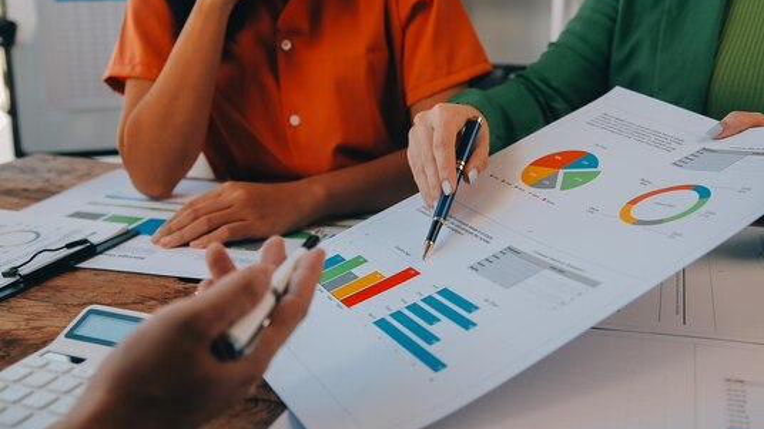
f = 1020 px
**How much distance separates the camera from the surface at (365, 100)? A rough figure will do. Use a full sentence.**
The camera is separated from the surface at (365, 100) by 122 cm.

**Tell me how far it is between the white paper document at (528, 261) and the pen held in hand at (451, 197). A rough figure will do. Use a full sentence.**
distance from the white paper document at (528, 261) to the pen held in hand at (451, 197) is roughly 12 cm

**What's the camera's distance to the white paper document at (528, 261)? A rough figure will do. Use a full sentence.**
The white paper document at (528, 261) sits 80 cm from the camera.

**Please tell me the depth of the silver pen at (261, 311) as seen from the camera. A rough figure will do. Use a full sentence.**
The silver pen at (261, 311) has a depth from the camera of 64 cm.

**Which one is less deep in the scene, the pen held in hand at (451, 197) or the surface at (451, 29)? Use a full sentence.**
Between the pen held in hand at (451, 197) and the surface at (451, 29), the one that comes first in depth is the pen held in hand at (451, 197).

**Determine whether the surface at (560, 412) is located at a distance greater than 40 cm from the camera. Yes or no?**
yes

